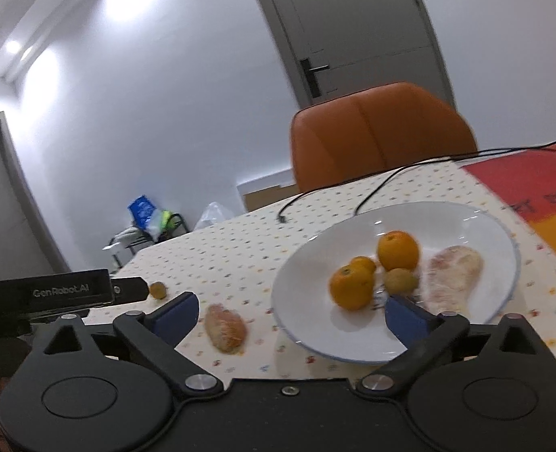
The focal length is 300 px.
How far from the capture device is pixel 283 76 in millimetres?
1563

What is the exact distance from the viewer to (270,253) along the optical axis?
41.1cm

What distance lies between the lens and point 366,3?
1.288m

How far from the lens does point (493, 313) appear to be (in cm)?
13.8

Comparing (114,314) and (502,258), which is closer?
(502,258)

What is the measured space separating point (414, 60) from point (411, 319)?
5.759 ft

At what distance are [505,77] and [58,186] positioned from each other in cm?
317.8

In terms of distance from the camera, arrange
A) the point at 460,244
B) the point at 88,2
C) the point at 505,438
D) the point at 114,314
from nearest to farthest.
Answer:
1. the point at 505,438
2. the point at 460,244
3. the point at 114,314
4. the point at 88,2

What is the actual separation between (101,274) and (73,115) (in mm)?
2458

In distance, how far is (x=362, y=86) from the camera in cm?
150.6

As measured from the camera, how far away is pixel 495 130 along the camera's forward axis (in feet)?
3.506

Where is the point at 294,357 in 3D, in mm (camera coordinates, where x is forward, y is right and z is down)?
(227, 13, 106)

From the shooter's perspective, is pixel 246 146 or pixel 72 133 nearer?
pixel 246 146

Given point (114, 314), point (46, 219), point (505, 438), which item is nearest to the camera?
point (505, 438)

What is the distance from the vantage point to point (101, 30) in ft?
5.126

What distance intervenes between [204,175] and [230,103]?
0.497m

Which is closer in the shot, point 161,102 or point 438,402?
point 438,402

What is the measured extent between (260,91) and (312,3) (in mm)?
617

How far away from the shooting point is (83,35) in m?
1.588

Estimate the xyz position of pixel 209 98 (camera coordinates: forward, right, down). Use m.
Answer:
(1.684, -0.423, -0.769)

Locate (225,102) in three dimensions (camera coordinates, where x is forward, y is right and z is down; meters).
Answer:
(1.680, -0.317, -0.734)

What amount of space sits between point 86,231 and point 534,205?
9.461 feet

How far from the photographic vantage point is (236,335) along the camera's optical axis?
0.263 m
